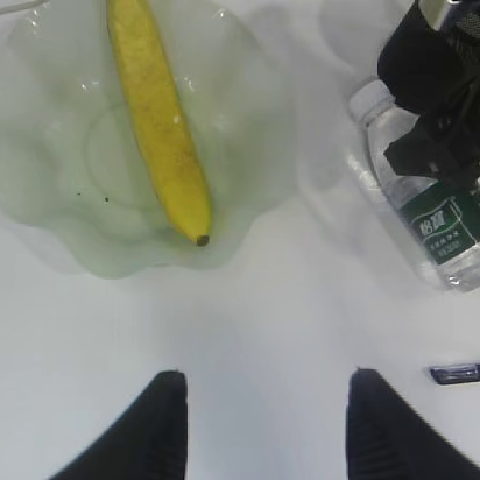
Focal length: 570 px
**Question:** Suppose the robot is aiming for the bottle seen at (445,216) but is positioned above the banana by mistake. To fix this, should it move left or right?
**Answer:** right

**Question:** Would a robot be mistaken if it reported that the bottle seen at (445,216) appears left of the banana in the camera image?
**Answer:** yes

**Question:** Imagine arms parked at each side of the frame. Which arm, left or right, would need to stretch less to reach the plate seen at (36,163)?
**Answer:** left

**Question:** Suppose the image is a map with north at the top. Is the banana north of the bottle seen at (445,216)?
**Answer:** yes

